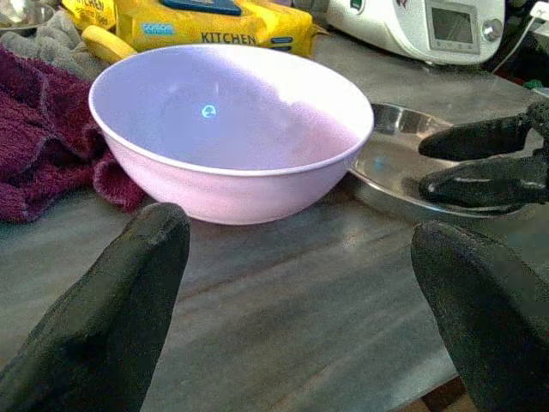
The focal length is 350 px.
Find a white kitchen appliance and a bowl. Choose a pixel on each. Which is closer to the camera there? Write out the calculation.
White kitchen appliance: pixel (441, 32), depth ≈ 57.6 cm
Bowl: pixel (235, 133), depth ≈ 25.3 cm
Compare the depths: 25.3 < 57.6
Closer: bowl
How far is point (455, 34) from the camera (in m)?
0.59
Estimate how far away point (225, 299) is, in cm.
16.1
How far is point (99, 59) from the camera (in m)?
0.27
